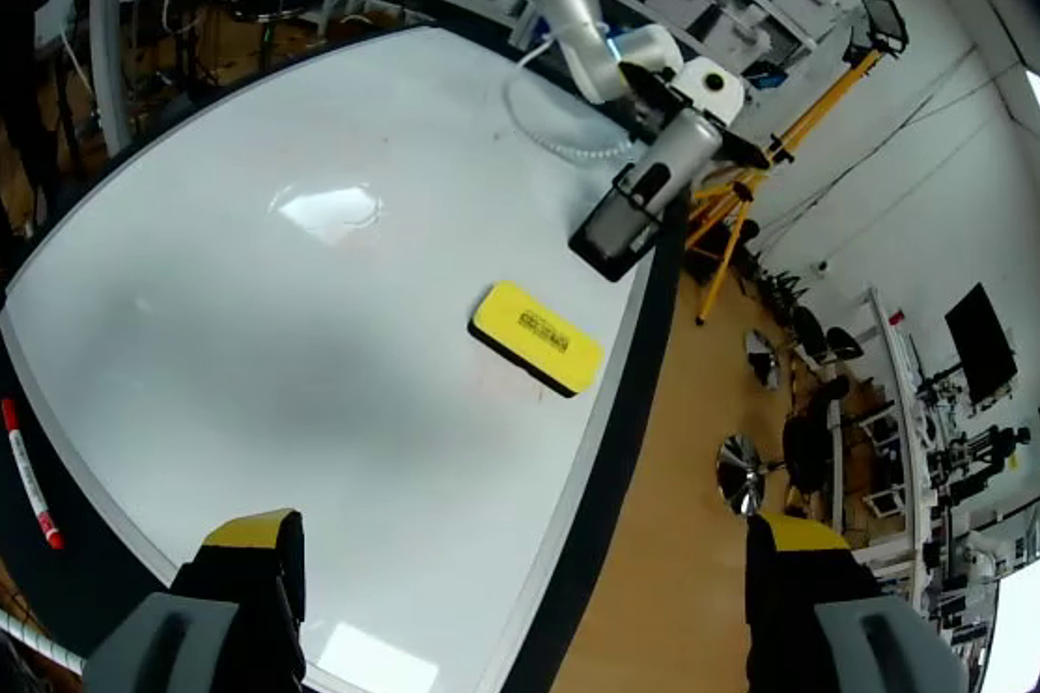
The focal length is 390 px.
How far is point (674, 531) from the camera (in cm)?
123.2
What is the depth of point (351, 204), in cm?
32.9
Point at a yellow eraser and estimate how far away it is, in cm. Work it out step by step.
Pixel: (525, 331)
Opposite edges: (482, 301), (592, 378)
Span in the image = sqrt((592 - 482)^2 + (378 - 301)^2) = 134 px
Real span ≈ 11.0 cm
Depth = focal length * real span / span in the image = 390 * 11.0 / 134 = 32.0 cm
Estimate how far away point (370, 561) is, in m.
0.212
